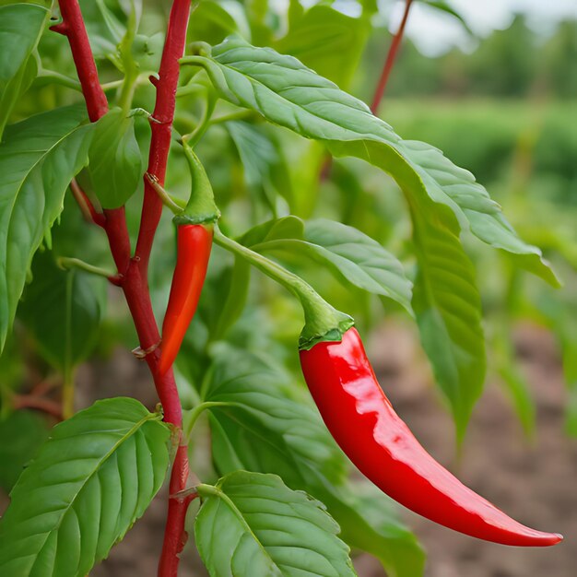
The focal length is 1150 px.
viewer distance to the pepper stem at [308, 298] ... 355 millimetres
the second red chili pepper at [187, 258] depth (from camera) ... 347 millimetres
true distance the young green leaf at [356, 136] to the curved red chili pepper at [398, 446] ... 100 millimetres
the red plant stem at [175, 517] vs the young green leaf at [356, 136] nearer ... the young green leaf
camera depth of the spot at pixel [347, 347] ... 358 millimetres
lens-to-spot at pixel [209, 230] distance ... 345 millimetres
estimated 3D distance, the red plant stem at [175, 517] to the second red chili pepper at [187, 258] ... 90 millimetres
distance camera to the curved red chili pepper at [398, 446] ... 359 millimetres
